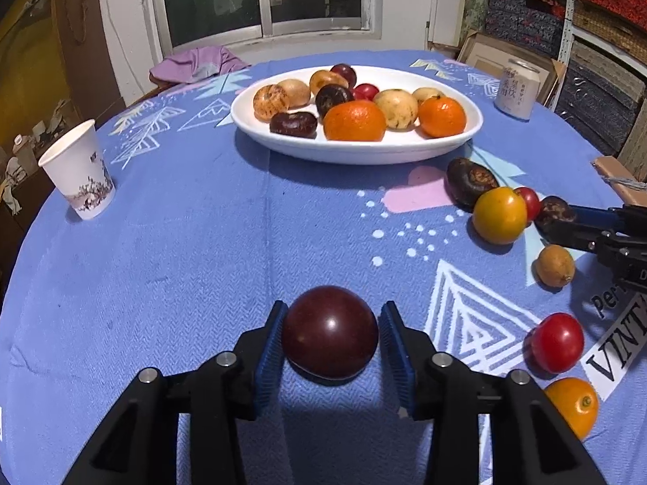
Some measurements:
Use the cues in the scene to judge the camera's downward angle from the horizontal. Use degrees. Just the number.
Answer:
50
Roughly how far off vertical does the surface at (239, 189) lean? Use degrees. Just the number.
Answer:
90
